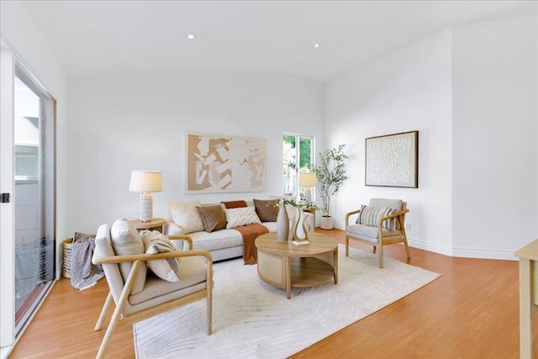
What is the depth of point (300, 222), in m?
2.982
